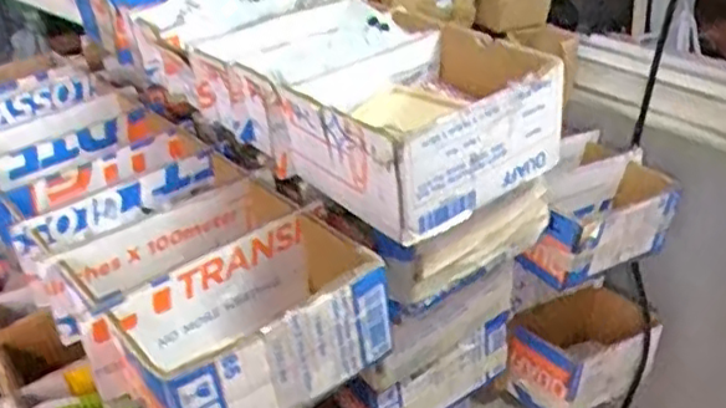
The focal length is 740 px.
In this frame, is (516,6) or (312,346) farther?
(516,6)

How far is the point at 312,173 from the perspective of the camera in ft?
1.828

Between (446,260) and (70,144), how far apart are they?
383 millimetres

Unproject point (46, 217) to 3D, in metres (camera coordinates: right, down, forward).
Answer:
(-0.228, 0.009, 0.537)

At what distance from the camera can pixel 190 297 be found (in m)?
0.486

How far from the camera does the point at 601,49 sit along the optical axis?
0.837 meters

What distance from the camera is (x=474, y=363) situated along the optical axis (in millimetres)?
669

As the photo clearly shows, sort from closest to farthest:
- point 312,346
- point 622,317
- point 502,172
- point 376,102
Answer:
point 312,346 < point 502,172 < point 376,102 < point 622,317

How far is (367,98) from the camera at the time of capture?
22.46 inches

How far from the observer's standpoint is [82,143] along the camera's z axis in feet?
2.249

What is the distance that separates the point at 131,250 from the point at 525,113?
0.293m

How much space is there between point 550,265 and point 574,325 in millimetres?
208

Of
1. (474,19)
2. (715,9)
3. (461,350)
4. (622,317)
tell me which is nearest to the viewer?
(461,350)

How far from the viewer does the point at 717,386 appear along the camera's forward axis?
781 millimetres

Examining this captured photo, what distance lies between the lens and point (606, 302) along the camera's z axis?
83.2cm

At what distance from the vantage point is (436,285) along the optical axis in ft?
1.755

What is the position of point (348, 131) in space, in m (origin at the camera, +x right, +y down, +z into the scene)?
(-0.009, -0.046, 0.466)

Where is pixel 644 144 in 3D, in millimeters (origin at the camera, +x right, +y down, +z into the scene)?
(285, -60, 753)

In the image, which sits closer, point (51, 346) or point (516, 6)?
point (51, 346)

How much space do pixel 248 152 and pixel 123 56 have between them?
24.8 centimetres

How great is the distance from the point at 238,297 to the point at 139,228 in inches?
3.44

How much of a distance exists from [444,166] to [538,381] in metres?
0.360

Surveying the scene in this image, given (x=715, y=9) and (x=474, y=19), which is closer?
(x=474, y=19)
